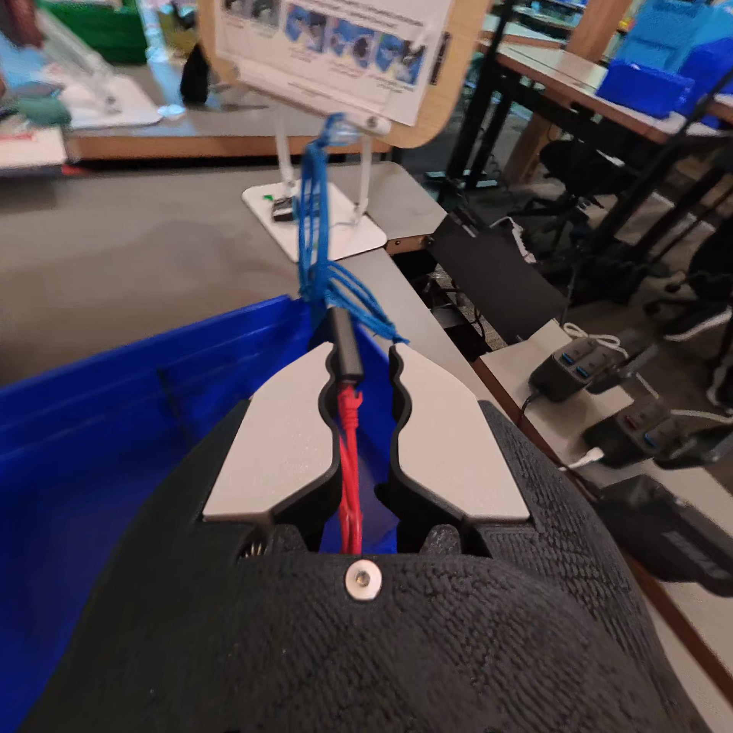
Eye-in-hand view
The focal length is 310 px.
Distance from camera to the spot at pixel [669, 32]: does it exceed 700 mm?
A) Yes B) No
A
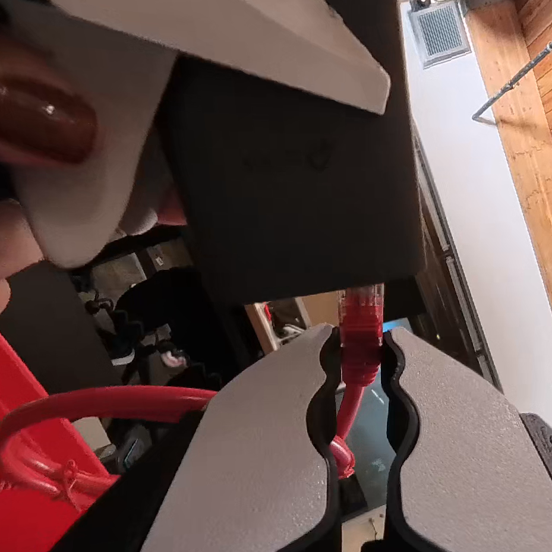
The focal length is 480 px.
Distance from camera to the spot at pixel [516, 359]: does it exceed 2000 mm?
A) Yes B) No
A
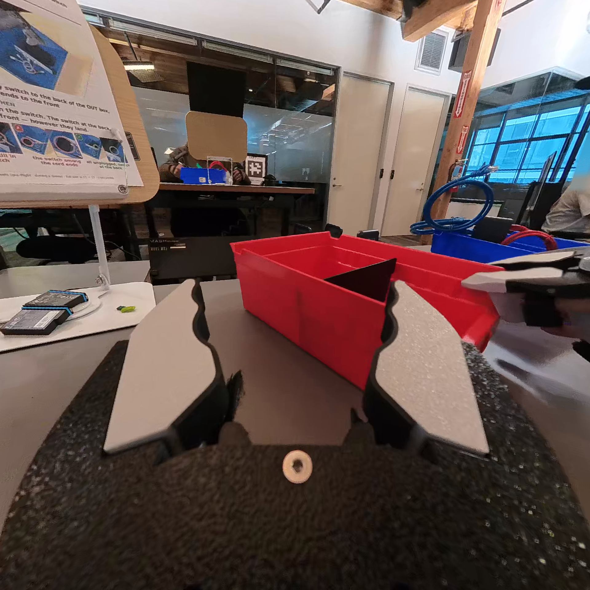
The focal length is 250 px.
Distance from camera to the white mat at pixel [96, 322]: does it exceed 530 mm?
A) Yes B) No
B
